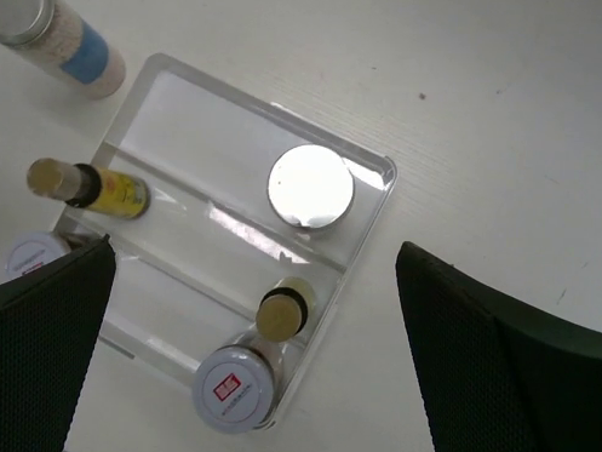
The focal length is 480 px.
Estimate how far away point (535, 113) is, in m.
0.45
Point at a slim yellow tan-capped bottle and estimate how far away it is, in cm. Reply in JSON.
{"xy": [116, 194], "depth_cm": 40.4}
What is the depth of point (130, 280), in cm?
47.1
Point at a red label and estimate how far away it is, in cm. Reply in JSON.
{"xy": [229, 383], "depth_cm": 35.5}
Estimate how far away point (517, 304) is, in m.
0.09
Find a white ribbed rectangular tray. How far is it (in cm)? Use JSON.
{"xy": [210, 246], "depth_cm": 46.6}
